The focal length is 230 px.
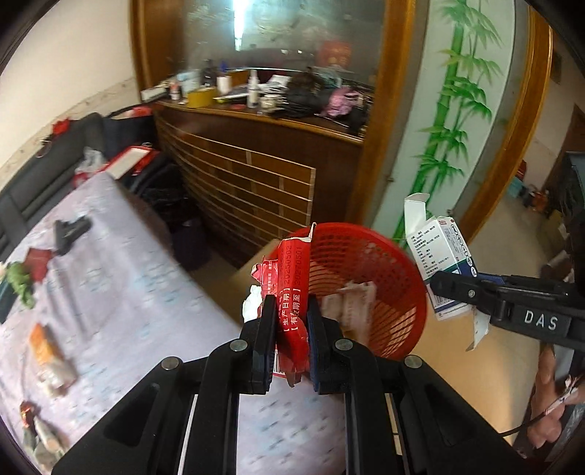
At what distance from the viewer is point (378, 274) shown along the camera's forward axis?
0.330 m

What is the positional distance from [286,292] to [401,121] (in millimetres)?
457

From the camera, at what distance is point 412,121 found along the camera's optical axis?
416 mm

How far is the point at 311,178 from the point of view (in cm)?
55.1

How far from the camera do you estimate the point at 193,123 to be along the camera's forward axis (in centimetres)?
64.0

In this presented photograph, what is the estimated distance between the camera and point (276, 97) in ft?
1.402

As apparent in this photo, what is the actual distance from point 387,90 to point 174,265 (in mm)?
460

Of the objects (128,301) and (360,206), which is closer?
(128,301)

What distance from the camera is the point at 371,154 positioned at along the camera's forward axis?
0.413 meters

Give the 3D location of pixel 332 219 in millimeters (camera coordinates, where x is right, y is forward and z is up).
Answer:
(113, 612, 64)

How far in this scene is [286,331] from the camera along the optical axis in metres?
0.099

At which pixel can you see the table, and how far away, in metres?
[121, 292], 0.264 metres

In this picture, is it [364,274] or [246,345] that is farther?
[364,274]

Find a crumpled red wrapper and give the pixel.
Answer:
(291, 278)

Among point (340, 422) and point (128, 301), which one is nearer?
point (340, 422)

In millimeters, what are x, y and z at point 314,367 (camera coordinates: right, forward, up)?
(8, 73, -46)

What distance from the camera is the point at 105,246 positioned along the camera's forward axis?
0.316 m

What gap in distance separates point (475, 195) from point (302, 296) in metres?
0.413

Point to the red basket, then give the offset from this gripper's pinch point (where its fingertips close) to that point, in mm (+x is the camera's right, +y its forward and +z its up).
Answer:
(395, 292), offset (153, 171, -39)

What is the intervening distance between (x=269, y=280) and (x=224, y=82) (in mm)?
765
